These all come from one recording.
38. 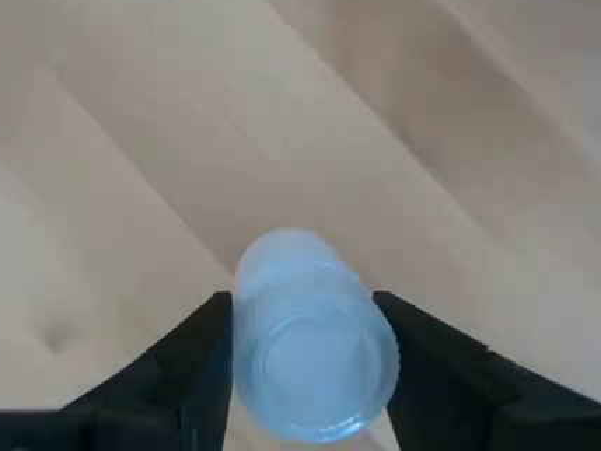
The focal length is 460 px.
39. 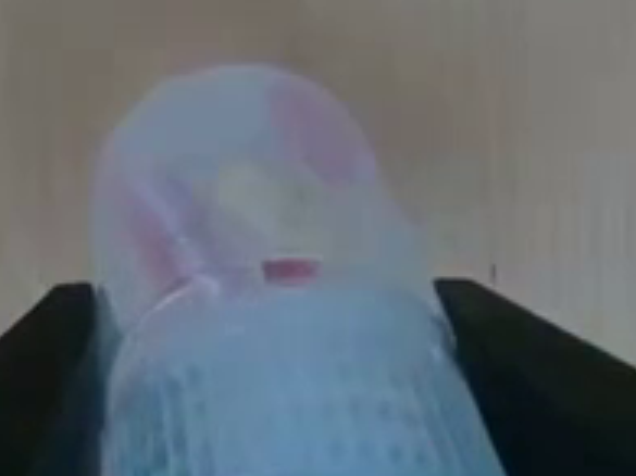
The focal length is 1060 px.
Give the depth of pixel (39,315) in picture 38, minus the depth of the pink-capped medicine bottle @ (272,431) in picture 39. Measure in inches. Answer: 5.5
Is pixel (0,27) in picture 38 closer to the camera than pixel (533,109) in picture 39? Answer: no
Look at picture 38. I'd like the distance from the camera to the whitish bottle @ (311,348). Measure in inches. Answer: 3.3
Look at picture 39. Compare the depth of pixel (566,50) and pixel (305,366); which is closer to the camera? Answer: pixel (305,366)
